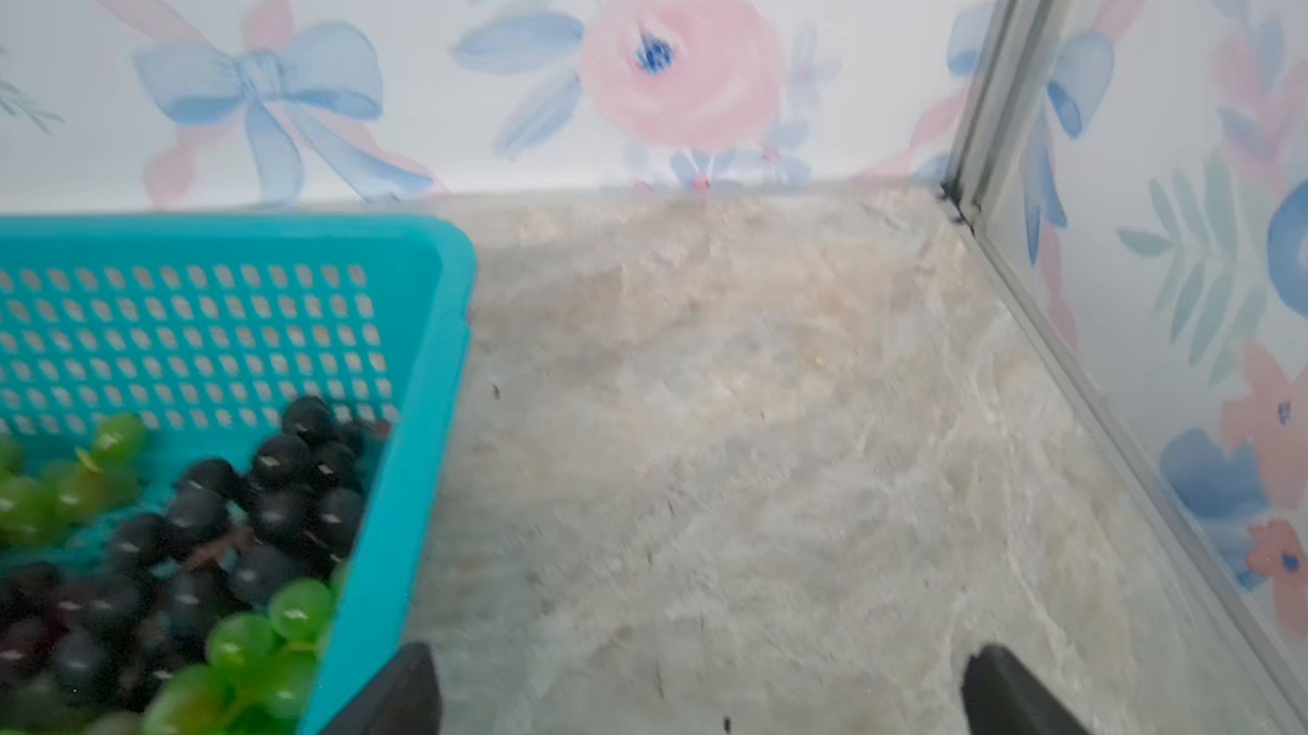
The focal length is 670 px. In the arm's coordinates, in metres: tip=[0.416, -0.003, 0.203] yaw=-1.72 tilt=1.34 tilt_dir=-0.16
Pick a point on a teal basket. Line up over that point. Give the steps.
Teal basket: pixel (17, 326)
Where the gripper would land: below the image
Offset right in the image ≈ -0.301 m
Offset up in the image ≈ 0.170 m
Image right, in the arm's axes = (cos(yaw), sin(yaw)) = (cos(-1.72), sin(-1.72)) = (-0.149, -0.989)
Image up, in the arm's axes = (-sin(yaw), cos(yaw)) = (0.989, -0.149)
Move = offset right × image right + offset up × image up = -0.301 × (-0.149, -0.989) + 0.170 × (0.989, -0.149) = (0.213, 0.272) m
Goal = tip + move = (0.416, -0.003) + (0.213, 0.272) = (0.629, 0.269) m
Length of the move = √(0.213² + 0.272²) = 0.345 m
Already lined up (within 0.02 m)? 0.345 ≥ 0.02, so no
